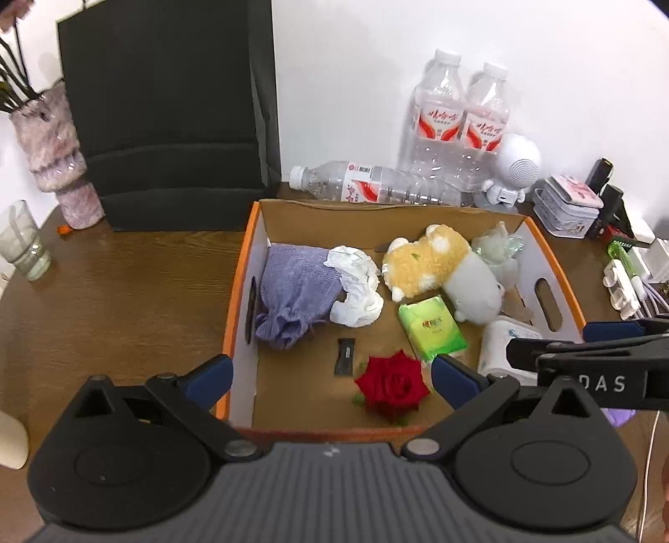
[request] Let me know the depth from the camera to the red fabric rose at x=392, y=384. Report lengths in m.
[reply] About 0.245 meters.
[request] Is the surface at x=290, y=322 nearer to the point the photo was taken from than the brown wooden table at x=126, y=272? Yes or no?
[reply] Yes.
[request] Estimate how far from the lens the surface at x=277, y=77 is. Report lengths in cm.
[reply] About 33.8 centimeters.
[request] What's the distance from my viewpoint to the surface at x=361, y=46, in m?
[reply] About 0.305 meters.
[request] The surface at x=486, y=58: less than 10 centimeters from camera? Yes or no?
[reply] No.
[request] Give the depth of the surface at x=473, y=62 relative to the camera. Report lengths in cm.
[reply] About 30.7 centimeters.
